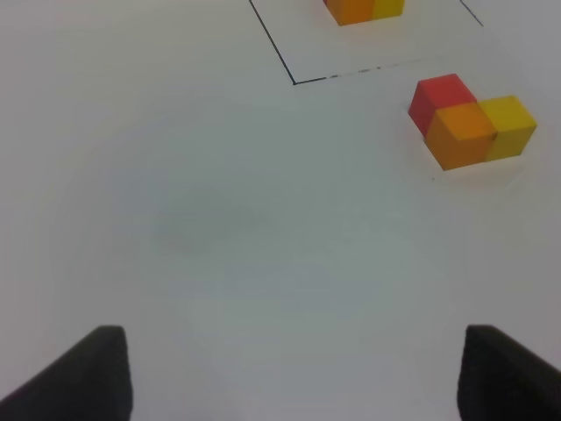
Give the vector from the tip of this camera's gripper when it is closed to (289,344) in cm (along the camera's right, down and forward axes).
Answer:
(0.0, 6.0, 24.4)

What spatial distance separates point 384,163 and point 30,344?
0.313m

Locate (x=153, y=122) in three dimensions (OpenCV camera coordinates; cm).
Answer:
(-12.2, -8.5, 49.6)

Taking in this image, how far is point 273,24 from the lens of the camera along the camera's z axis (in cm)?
59.8

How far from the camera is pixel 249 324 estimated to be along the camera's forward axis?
376 millimetres

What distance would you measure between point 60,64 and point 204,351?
347 mm

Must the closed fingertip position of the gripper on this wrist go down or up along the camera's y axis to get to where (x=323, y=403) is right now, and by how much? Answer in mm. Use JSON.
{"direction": "down", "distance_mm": 92}

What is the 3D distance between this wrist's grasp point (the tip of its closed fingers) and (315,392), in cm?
24.1

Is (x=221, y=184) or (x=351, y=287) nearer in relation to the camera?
(x=351, y=287)

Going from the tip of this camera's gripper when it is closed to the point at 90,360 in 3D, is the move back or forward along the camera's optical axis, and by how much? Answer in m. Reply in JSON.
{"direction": "back", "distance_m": 0.023}

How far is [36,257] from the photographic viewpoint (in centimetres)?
40.4

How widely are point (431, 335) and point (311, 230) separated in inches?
4.75

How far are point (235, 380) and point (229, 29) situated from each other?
0.392m

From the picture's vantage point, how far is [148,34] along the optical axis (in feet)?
1.893

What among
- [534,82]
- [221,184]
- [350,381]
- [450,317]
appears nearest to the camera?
[350,381]

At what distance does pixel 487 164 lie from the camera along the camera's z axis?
0.478 m

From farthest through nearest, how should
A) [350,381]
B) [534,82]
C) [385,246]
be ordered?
[534,82]
[385,246]
[350,381]

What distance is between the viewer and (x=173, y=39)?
22.56 inches

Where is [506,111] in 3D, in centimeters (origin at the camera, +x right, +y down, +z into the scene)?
(19.0, -8.8, 46.1)

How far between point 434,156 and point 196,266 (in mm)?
234

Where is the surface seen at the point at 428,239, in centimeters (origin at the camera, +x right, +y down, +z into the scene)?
(11.4, 2.1, 42.6)

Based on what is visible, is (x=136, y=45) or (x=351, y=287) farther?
(x=136, y=45)

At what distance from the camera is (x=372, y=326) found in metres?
0.378

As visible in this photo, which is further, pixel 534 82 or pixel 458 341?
pixel 534 82

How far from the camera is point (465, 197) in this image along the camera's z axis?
17.84 inches

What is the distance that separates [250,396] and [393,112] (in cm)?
30.3

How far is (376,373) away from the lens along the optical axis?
14.08 inches
